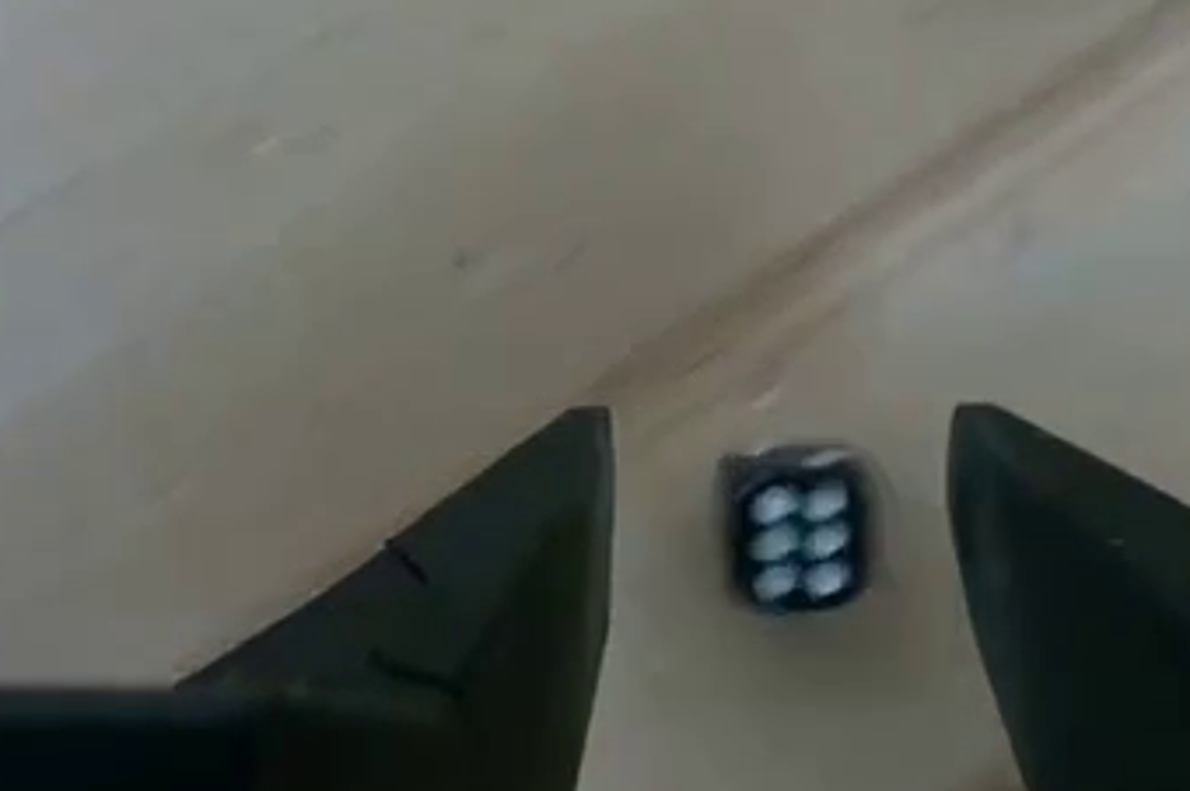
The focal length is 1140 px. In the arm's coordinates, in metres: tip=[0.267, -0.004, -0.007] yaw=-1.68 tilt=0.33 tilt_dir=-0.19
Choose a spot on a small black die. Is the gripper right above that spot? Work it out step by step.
Small black die: pixel (789, 533)
Going straight down, the gripper lands at: (786, 439)
Error right in the image ≈ 0.000 m
Error up in the image ≈ -0.008 m
Image right, in the arm's axes = (cos(yaw), sin(yaw)) = (cos(-1.68), sin(-1.68)) = (-0.109, -0.994)
Image up, in the arm's axes = (-sin(yaw), cos(yaw)) = (0.994, -0.109)
Move = error right · image right + error up · image up = 0.000 · (-0.109, -0.994) + (-0.008) · (0.994, -0.109) = (-0.008, 0.001) m
New position = tip + move = (0.267, -0.004) + (-0.008, 0.001) = (0.259, -0.003) m
Length of the move = √((-0.008)² + 0.001²) = 0.008 m
Lined up (within 0.02 m)? 0.008 < 0.02, so yes
